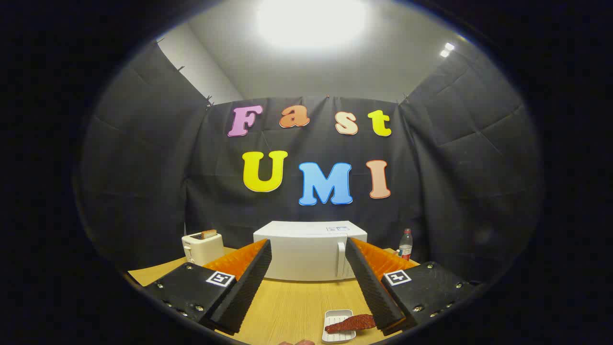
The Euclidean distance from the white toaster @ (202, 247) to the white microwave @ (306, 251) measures 425 millimeters.
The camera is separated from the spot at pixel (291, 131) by 1077 millimeters.
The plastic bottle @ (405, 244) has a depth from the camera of 511 millimeters.
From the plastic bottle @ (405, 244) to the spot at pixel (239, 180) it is 1021 millimeters.
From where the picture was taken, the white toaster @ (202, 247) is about 462 millimeters away.
